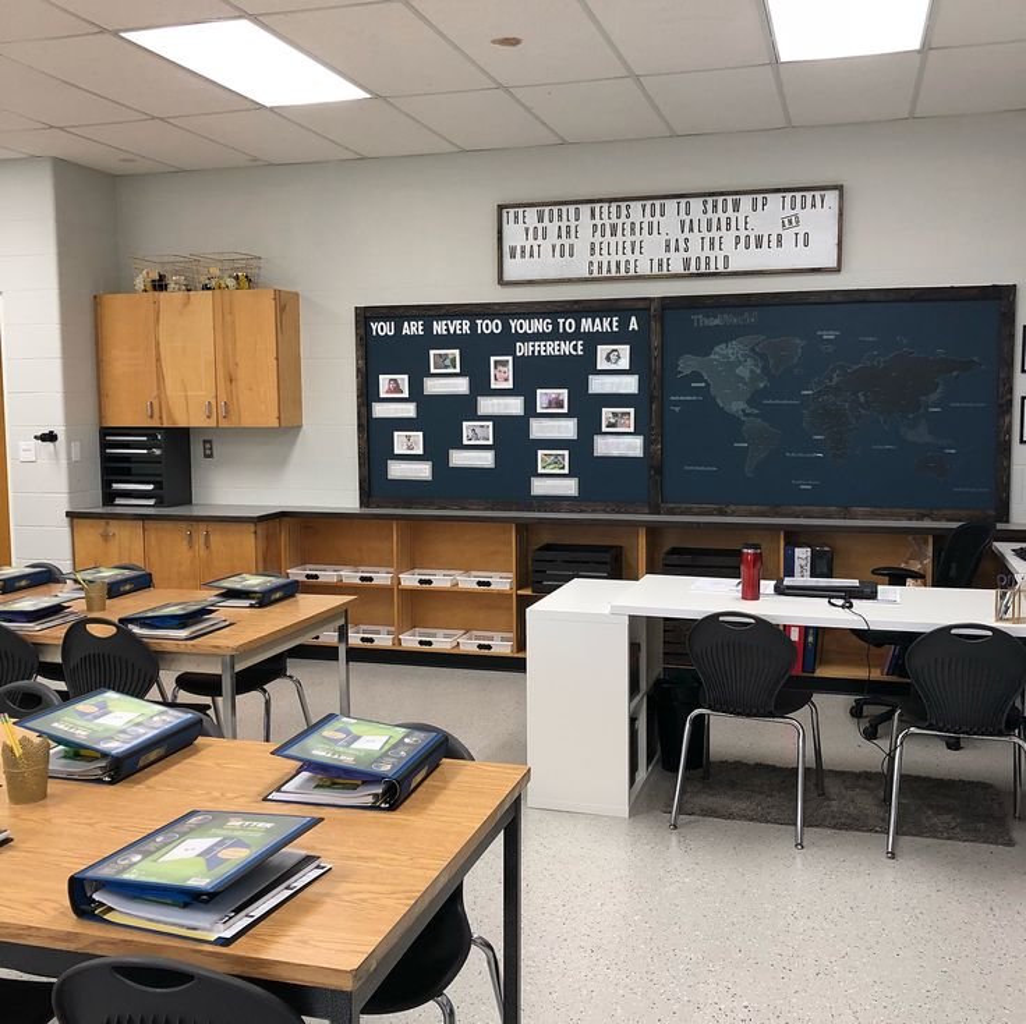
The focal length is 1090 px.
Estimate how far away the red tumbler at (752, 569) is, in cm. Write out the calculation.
Edge pixels: (751, 544), (751, 601)
Actual size ≈ 21.6 cm
Apparent size = 601 - 544 = 57 px
Distance = focal length · actual size / apparent size = 1090 · 21.6 / 57 = 413.1 cm
